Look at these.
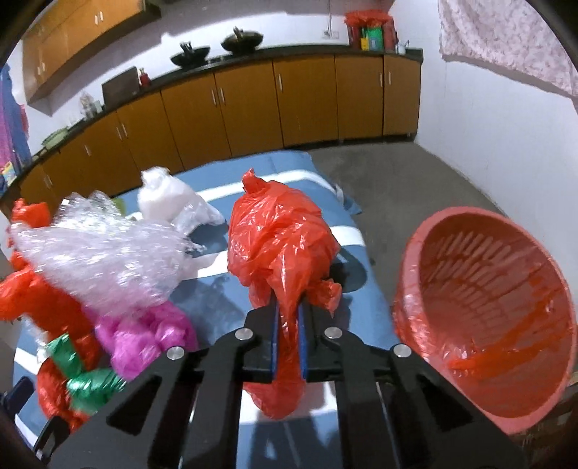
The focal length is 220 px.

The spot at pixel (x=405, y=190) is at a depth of 43.6 inches.
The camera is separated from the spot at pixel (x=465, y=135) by 40.1 inches.
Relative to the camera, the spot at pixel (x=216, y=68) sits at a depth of 41.2 inches.
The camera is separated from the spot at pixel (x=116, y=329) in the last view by 3.8 inches.
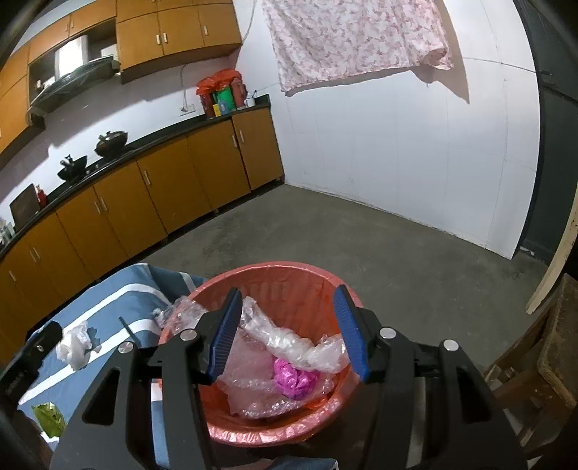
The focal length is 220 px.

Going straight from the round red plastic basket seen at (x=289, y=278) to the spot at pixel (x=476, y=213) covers 42.3 inches.
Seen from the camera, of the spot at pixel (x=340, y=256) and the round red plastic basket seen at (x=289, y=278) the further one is the spot at pixel (x=340, y=256).
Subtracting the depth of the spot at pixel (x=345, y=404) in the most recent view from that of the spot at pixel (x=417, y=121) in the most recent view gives 28.1 inches.
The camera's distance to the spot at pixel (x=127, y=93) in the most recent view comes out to 50.7 inches.
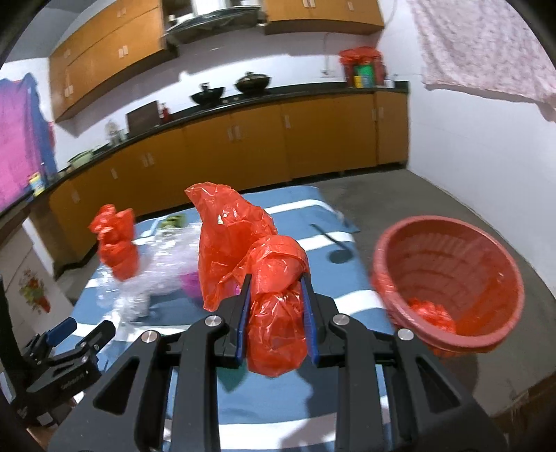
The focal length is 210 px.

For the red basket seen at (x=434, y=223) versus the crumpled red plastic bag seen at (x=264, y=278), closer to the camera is the crumpled red plastic bag.
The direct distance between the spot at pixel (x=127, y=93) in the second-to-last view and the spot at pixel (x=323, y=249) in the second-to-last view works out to 83.4 inches.
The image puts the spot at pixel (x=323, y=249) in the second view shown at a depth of 45.8 inches.
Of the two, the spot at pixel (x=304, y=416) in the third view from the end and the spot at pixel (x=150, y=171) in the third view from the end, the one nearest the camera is the spot at pixel (x=304, y=416) in the third view from the end.
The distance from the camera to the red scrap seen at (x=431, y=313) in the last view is 12.6 inches.
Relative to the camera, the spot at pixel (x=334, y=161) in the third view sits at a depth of 65.8 inches.
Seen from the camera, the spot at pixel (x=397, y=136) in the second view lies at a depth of 39.6 inches.
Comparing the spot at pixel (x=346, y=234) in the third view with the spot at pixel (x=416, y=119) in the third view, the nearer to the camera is the spot at pixel (x=346, y=234) in the third view.
